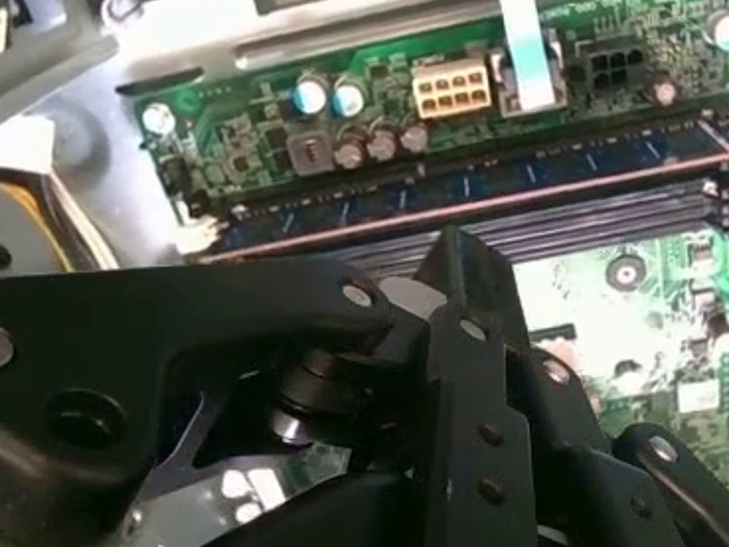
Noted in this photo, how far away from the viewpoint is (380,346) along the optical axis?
0.366 ft

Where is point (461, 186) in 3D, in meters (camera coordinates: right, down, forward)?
(0.024, -0.021, 0.192)

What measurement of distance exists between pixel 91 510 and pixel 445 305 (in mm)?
71

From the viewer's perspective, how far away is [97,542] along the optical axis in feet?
0.233

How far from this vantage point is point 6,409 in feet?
0.223

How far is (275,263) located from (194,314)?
0.065 ft

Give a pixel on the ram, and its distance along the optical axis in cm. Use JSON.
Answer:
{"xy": [471, 186], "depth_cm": 19.0}

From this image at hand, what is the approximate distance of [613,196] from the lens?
0.209m

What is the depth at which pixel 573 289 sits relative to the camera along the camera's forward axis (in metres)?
0.230

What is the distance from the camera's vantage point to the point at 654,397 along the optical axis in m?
0.246

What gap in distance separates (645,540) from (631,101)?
14.7cm

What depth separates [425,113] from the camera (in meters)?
0.196

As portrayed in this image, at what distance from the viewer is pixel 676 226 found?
0.211 meters

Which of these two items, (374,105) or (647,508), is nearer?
(647,508)

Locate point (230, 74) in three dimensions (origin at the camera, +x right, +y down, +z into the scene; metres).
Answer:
(-0.035, -0.053, 0.215)

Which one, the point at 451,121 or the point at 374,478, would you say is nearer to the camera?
the point at 374,478

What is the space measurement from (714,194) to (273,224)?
0.118 meters

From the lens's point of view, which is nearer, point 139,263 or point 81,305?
point 81,305
